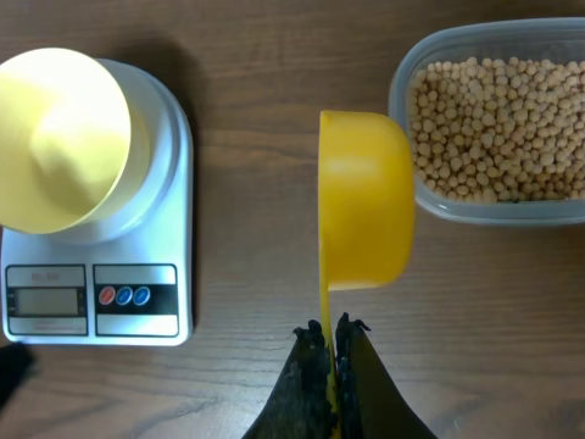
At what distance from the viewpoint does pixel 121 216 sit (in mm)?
296

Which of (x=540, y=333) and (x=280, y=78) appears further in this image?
(x=280, y=78)

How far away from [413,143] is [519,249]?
12.2 cm

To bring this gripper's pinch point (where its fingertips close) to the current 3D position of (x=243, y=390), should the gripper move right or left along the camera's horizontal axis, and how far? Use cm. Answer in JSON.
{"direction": "left", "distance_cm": 4.4}

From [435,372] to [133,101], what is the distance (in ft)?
0.924

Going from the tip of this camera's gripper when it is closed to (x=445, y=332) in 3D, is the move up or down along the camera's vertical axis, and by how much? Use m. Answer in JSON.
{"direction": "down", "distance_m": 0.049}

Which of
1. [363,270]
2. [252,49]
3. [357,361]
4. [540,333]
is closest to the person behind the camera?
[357,361]

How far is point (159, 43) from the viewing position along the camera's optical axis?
347mm

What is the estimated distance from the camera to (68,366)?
1.086 ft

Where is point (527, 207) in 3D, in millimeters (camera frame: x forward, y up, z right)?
(214, 7, 133)

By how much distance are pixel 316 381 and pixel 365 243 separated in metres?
0.045

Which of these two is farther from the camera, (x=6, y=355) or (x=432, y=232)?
(x=432, y=232)

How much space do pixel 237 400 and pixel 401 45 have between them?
0.307 meters

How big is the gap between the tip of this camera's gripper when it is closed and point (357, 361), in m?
0.025

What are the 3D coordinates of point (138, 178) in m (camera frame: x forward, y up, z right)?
(0.275, 0.028, -0.104)

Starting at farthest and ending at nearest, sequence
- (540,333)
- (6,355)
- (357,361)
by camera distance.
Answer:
1. (540,333)
2. (6,355)
3. (357,361)

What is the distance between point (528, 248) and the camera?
279mm

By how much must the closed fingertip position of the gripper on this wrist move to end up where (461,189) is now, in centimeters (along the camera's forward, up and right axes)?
(14.0, 5.3, 9.7)

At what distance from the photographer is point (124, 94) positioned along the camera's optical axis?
25.5 cm

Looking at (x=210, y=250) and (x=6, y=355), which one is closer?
(x=6, y=355)

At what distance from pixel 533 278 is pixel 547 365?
0.062 metres

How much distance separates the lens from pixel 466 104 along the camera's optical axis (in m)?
0.242

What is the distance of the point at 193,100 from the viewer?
33.6cm

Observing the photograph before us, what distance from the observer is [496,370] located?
0.276 m

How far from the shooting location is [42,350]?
13.23 inches

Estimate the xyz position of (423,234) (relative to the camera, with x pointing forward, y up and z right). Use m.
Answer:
(0.293, -0.011, 0.100)

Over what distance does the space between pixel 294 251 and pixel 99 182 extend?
0.506ft
